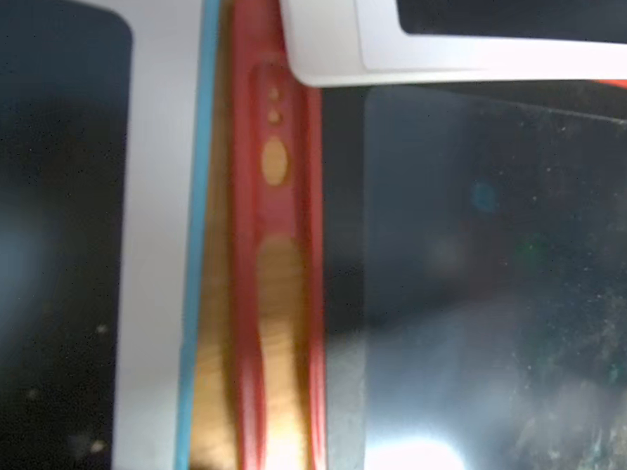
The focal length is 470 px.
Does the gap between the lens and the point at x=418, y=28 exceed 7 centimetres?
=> yep
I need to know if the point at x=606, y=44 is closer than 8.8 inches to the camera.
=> yep
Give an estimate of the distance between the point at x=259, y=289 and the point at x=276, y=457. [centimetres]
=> 3.4 centimetres
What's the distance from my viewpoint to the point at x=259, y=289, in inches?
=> 3.8 inches
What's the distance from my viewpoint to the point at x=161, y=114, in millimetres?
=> 89 millimetres
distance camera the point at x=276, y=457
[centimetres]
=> 10.2 centimetres
